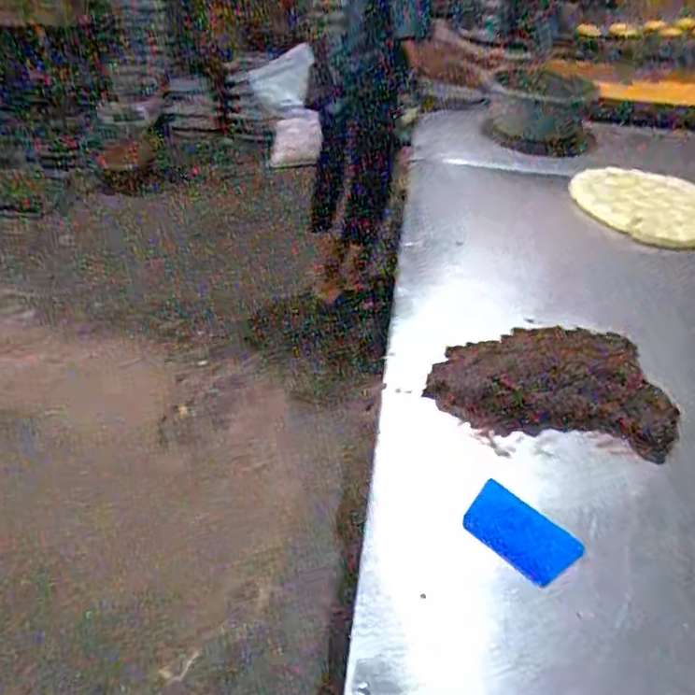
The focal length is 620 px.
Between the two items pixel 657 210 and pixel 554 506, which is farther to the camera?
pixel 657 210

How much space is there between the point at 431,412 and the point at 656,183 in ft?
2.572

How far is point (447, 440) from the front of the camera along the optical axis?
0.778m

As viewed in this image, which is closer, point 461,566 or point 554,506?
point 461,566

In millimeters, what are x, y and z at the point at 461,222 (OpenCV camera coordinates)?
(218, -238, 1177)

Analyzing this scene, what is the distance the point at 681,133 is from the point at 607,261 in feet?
0.957

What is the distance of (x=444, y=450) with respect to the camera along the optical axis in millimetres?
766

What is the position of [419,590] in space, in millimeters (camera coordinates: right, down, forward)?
(73, 247, 626)

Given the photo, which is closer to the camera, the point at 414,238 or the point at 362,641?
the point at 362,641

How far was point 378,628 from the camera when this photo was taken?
1.936 feet

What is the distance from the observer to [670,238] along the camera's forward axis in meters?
1.178

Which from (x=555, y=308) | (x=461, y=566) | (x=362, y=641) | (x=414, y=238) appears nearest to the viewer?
(x=362, y=641)

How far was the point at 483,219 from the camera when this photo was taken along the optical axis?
1.194 m

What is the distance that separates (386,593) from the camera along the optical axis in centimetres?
61.1

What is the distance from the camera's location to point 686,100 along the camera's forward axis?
4.009 ft

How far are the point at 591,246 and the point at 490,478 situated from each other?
0.708 m

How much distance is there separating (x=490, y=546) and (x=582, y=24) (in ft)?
2.452

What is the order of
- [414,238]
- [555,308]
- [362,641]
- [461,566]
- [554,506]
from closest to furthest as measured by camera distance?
[362,641]
[461,566]
[554,506]
[414,238]
[555,308]

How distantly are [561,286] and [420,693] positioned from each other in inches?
36.44

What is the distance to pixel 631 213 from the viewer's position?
4.018ft

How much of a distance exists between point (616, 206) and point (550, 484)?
2.438ft

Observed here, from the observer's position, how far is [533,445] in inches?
30.51

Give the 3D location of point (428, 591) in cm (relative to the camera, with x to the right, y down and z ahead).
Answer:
(8.2, 24.8, 62.7)
